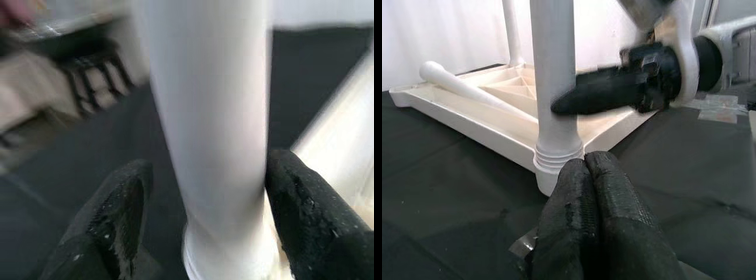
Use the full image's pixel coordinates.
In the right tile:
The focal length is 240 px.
The socket at (557, 157) sits 0.22 m from the camera.
Between the point at (601, 108) and the point at (683, 182), the nearer to the camera turns out to be the point at (601, 108).
The distance from the camera to the point at (651, 99) is 0.20 m.
In the real scene, the point at (538, 201) and the socket at (557, 157) are separated by 0.05 m, point to point.
With the point at (538, 201) set to zero depth, the point at (474, 60) sits at 0.52 m.
The distance between the lens and the point at (481, 210) is 0.22 m.
